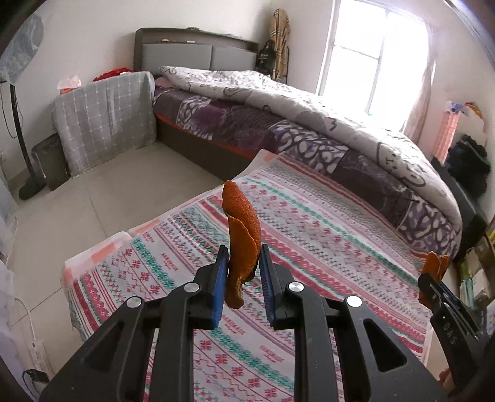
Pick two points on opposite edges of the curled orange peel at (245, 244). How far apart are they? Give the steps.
True span ~ 1.9 cm
Edges: (229, 245), (261, 244)
Span in the image = sqrt((261 - 229)**2 + (245 - 244)**2) = 32 px
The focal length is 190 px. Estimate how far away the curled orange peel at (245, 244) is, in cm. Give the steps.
Depth = focal length * true span / span in the image = 190 * 1.9 / 32 = 11.3 cm
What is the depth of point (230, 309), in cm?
25.0
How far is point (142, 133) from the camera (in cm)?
108.6
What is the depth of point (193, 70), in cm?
120.4
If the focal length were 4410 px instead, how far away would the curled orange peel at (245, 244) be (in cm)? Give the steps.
Depth = focal length * true span / span in the image = 4410 * 1.9 / 32 = 261.8 cm
